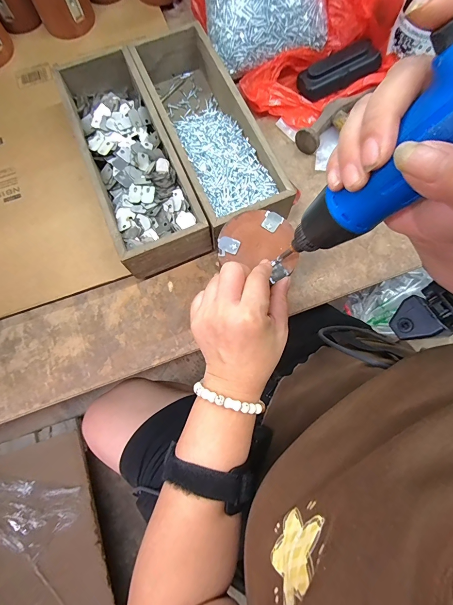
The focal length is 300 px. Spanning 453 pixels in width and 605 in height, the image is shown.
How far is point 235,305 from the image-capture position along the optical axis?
0.234 metres

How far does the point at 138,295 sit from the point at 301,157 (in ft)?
0.978

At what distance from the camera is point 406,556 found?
10.8cm

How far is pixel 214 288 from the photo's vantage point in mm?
255

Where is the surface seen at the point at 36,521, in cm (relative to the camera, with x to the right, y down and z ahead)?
(-49.0, 56.5, 78.4)

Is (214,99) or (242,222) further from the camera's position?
(214,99)

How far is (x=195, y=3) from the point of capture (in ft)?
1.420

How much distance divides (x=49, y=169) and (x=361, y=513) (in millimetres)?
491

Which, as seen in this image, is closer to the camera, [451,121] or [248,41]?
[451,121]

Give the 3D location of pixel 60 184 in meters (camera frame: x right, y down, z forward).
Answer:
(-0.222, -0.157, 0.406)

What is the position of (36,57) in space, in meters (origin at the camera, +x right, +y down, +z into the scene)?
(-0.287, -0.369, 0.459)

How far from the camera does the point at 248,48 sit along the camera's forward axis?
0.417 meters

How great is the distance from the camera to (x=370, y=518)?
0.125 meters

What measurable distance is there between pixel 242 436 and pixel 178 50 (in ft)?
1.594

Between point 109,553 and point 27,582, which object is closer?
point 27,582

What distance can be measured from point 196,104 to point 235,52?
85 mm

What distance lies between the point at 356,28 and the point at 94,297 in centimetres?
49.8

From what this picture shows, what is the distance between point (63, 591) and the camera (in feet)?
2.487

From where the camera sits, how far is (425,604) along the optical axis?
0.103 meters

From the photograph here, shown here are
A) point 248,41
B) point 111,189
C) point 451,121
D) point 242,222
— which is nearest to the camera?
point 451,121

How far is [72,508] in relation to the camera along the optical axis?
0.794 metres

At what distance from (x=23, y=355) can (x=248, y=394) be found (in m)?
0.289

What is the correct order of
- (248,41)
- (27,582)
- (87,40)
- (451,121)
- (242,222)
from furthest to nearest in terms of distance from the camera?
(27,582)
(87,40)
(248,41)
(242,222)
(451,121)
